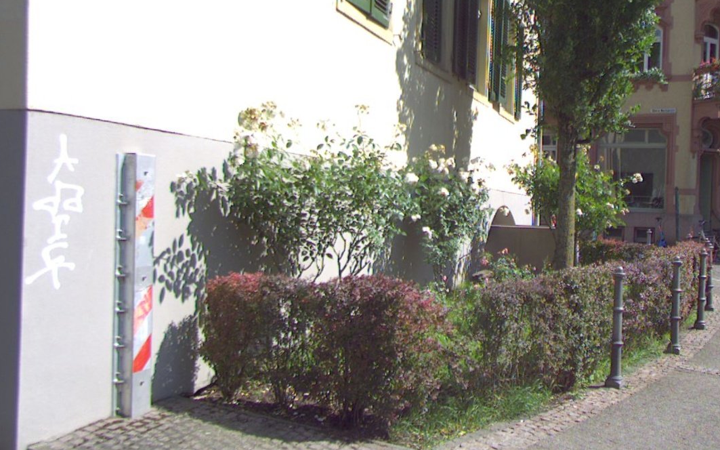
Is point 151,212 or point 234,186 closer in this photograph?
point 151,212

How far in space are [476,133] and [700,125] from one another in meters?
14.6

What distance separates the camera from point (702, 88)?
2126 cm

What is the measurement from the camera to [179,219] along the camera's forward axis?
4.49 m

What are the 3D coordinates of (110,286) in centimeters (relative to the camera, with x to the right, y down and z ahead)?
(-142, 34, 401)

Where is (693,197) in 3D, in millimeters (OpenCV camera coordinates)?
(11206, -895, 21616)

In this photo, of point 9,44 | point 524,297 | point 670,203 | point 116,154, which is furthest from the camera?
point 670,203

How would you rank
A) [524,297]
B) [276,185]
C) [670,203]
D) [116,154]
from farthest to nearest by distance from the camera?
1. [670,203]
2. [276,185]
3. [524,297]
4. [116,154]

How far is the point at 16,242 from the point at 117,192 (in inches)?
24.1

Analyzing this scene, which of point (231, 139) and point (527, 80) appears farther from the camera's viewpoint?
point (527, 80)

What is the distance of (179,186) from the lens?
4.51 metres

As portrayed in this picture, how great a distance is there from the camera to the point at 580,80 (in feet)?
30.7

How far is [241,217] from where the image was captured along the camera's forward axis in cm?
505

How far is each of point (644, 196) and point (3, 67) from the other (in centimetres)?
2815

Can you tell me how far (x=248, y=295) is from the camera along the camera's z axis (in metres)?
4.26

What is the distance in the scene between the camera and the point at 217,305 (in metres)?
4.37

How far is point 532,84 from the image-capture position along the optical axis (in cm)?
875

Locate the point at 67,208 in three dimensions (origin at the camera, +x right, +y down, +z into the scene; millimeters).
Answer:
(-1551, -86, 3751)

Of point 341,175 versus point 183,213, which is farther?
point 341,175

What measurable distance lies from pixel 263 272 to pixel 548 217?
22.0ft

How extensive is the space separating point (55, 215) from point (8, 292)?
433mm

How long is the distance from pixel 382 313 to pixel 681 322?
3371 mm

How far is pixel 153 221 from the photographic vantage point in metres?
4.24
